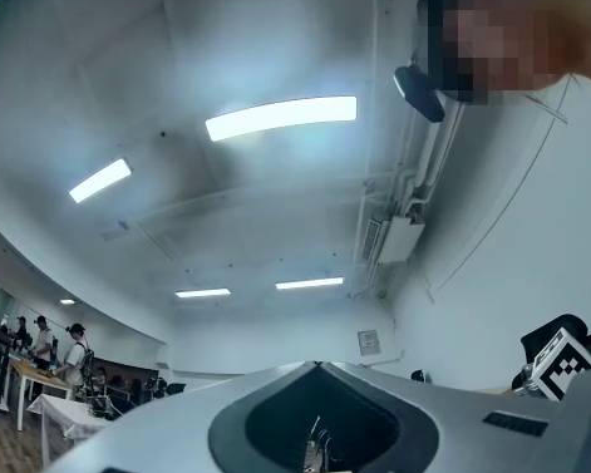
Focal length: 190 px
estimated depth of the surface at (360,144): 223.6 cm.
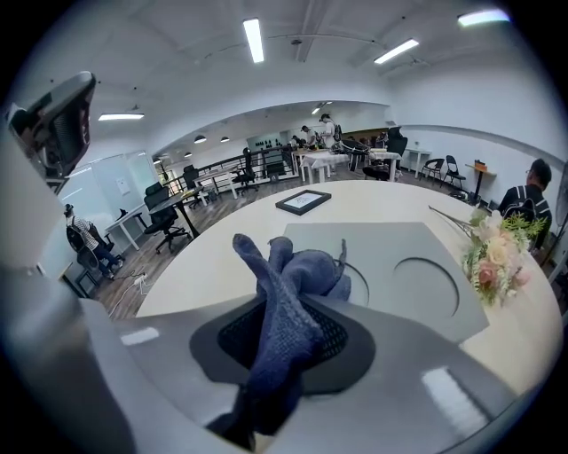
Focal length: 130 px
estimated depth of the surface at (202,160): 494.3 cm.
